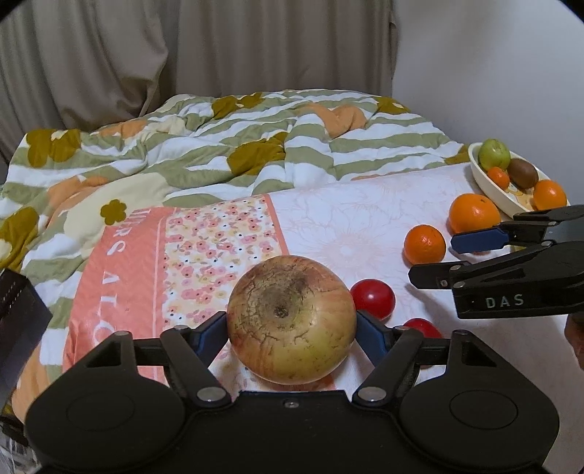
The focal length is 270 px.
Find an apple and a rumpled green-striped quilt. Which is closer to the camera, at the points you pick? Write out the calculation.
Apple: at (291, 319), depth ≈ 12.3 cm
Rumpled green-striped quilt: at (218, 145), depth ≈ 69.1 cm
Comparison: 12.3 < 69.1
Closer: apple
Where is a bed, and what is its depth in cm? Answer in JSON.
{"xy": [365, 218], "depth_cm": 25.7}
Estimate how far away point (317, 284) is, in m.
0.13
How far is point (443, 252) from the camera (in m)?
0.20
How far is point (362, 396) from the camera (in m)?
0.06
